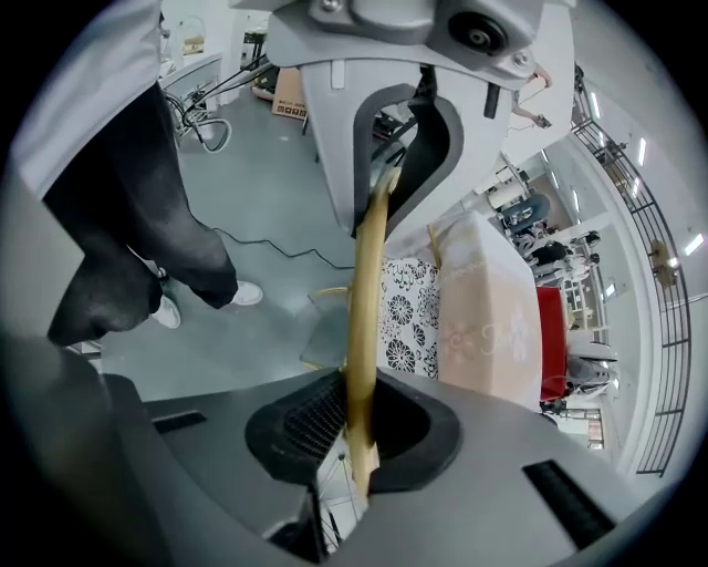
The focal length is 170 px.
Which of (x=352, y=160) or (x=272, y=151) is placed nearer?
(x=352, y=160)

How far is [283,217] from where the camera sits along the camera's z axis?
0.82m

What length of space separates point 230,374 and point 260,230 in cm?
68.7

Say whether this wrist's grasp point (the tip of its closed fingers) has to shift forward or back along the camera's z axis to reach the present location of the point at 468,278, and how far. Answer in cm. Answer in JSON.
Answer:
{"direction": "forward", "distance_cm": 23.5}

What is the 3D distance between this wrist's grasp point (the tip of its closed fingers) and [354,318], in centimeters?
3.5

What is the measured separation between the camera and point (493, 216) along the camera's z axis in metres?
2.41

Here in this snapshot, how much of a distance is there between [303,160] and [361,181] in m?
1.23

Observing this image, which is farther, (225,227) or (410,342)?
(225,227)

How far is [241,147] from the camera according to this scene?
0.79 metres

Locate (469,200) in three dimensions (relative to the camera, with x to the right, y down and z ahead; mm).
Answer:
(1626, -1197, 2021)

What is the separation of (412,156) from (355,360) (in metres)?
0.13

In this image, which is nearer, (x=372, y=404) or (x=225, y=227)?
(x=372, y=404)

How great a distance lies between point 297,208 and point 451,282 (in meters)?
0.86

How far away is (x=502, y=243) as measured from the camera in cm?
41.4

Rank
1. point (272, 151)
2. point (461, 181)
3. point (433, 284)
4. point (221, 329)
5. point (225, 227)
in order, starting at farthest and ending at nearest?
point (272, 151) > point (225, 227) > point (221, 329) > point (433, 284) > point (461, 181)

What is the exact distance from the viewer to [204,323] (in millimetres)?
563

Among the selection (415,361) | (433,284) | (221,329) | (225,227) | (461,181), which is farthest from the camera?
(225,227)

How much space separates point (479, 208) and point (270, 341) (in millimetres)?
3059

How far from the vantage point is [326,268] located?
2.841ft

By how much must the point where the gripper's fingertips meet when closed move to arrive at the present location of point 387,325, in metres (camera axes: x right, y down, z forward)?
(0.080, 0.047, 0.287)

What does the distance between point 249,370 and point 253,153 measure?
4.111 feet

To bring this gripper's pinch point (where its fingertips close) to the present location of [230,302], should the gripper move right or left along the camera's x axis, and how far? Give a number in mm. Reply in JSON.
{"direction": "left", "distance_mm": 541}

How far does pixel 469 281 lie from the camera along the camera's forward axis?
33.7cm

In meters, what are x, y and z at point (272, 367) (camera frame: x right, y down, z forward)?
(-0.375, 0.370, 0.650)

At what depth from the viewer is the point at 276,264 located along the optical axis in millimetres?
759

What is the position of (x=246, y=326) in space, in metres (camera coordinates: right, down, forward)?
(-0.487, 0.187, 0.643)

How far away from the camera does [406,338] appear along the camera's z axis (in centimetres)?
41.7
